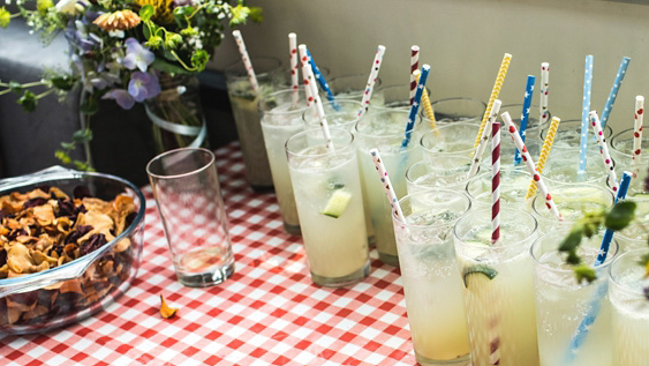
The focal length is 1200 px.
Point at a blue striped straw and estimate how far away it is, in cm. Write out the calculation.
Position in the image: (598, 286)
Edge pixels: (568, 360), (628, 171)
Size in pixels = √((628 − 568)² + (360 − 171)²) = 198 px
Physical size ≈ 13.6 cm
Distance from the camera = focal length × physical size ÷ size in pixels = 1200 × 13.6 ÷ 198 = 82.4 cm
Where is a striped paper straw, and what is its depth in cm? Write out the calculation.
Position in the image: (496, 183)
Edge pixels: (495, 244), (496, 120)
Size in pixels = √((496 − 495)² + (244 − 120)²) = 124 px
Physical size ≈ 8.5 cm
Distance from the camera = focal length × physical size ÷ size in pixels = 1200 × 8.5 ÷ 124 = 82.3 cm
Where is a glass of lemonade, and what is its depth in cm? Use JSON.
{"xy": [640, 352], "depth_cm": 79.0}
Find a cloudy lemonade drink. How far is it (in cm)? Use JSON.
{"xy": [573, 334], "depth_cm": 82.2}
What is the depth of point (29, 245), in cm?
103.1
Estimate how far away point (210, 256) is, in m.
1.09
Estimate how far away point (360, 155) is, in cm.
105.4
